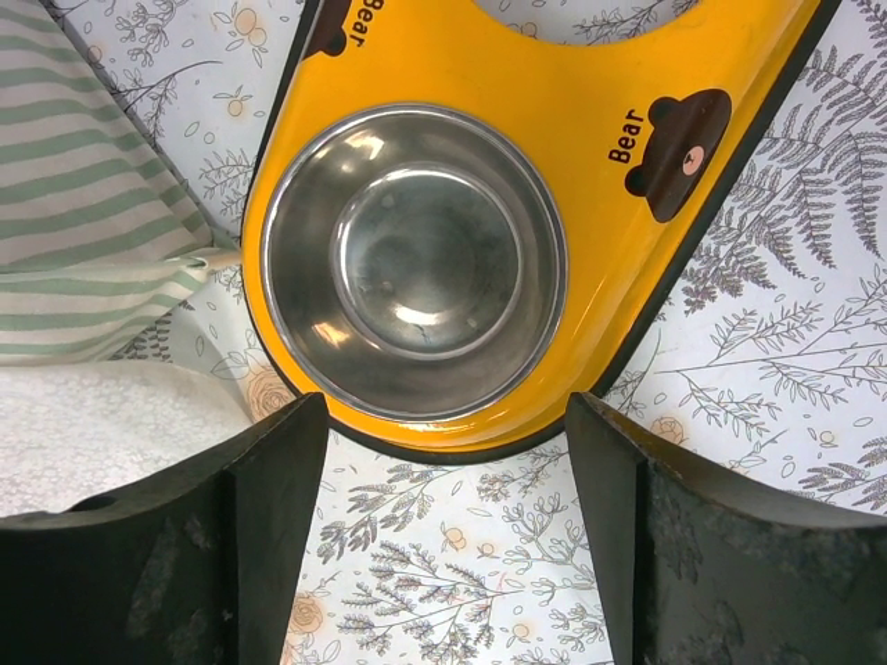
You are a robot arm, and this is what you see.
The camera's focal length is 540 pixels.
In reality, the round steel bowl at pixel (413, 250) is 0.137 meters wide.
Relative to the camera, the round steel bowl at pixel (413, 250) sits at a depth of 0.278 meters.
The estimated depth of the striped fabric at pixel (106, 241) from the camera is 0.234 meters.
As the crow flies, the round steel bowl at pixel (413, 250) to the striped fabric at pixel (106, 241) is 0.138 meters.
